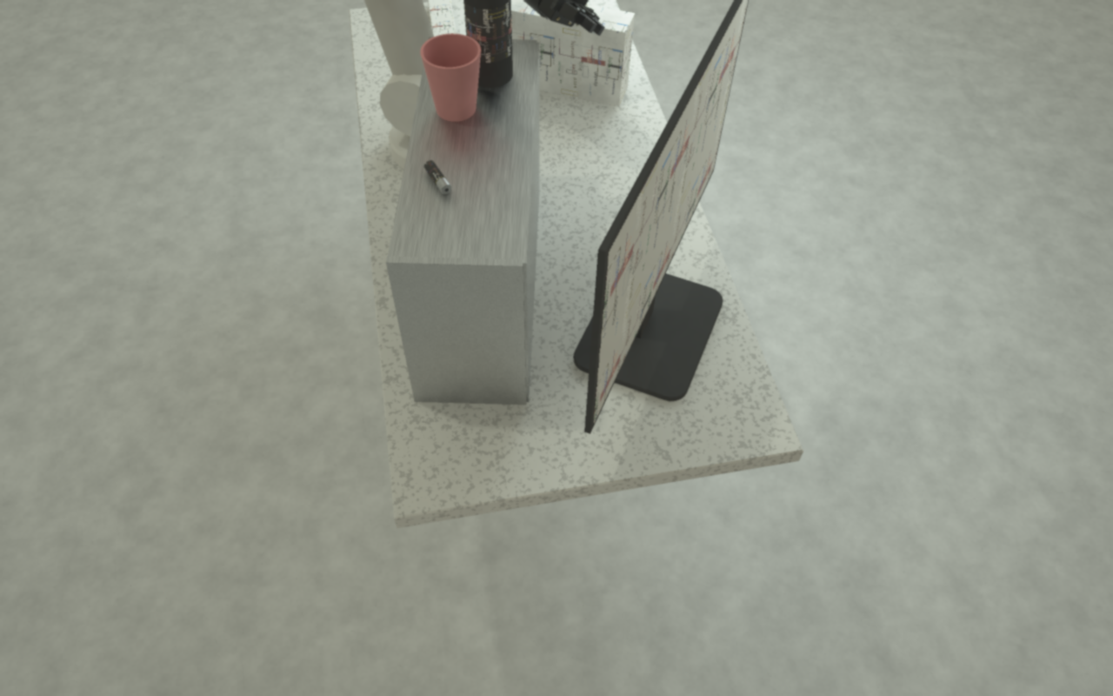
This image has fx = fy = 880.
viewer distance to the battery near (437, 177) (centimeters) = 106
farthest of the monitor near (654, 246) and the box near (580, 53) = box
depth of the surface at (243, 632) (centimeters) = 164
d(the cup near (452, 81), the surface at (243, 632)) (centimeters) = 112
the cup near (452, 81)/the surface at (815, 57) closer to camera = cup near (452, 81)
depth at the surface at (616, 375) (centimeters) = 111
